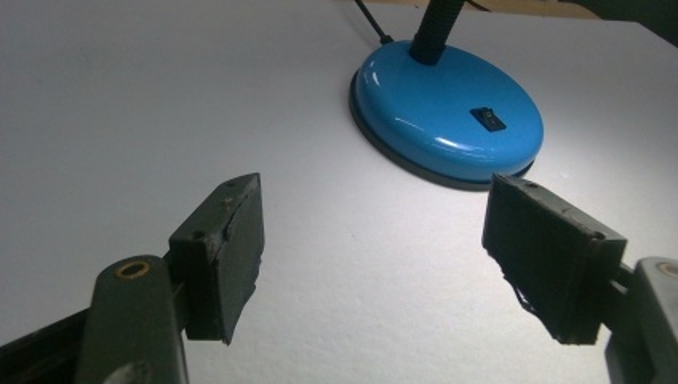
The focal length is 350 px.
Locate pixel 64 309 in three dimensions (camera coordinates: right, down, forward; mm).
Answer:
(-102, 44, 128)

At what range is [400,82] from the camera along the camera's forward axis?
233 mm

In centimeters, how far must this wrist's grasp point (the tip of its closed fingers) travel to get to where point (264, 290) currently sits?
6.9

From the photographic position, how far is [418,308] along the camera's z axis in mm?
159

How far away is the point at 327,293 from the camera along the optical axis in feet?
0.51

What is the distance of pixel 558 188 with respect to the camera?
0.24m

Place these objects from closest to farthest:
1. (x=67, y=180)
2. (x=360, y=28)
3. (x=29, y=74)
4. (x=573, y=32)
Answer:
(x=67, y=180)
(x=29, y=74)
(x=360, y=28)
(x=573, y=32)

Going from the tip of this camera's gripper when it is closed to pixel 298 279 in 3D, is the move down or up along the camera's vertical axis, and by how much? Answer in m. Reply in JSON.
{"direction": "down", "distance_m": 0.037}

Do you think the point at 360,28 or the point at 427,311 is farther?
the point at 360,28

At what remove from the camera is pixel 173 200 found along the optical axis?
166mm

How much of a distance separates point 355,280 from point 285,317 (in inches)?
1.43

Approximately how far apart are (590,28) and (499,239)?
542 mm

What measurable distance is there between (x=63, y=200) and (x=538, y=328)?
228 millimetres

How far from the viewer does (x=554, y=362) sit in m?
0.16

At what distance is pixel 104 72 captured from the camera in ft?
0.70

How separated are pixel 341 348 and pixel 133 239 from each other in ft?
0.33

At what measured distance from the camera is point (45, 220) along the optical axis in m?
0.15

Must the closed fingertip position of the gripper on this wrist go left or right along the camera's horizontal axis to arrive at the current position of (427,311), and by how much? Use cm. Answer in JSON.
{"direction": "right", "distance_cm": 3.1}

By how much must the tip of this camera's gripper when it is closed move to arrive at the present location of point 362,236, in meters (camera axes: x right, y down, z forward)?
(0.002, 0.020, 0.066)

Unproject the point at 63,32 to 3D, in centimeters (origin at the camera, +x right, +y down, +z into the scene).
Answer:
(-18.3, -10.6, 22.9)

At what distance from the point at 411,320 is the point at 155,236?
120 millimetres

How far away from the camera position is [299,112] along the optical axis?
8.98 inches

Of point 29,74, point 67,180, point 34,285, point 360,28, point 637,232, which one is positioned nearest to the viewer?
point 34,285

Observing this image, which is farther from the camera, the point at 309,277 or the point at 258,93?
the point at 258,93

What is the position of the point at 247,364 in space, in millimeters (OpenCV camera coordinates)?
(-35, 64, 130)

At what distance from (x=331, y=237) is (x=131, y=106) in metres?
0.14
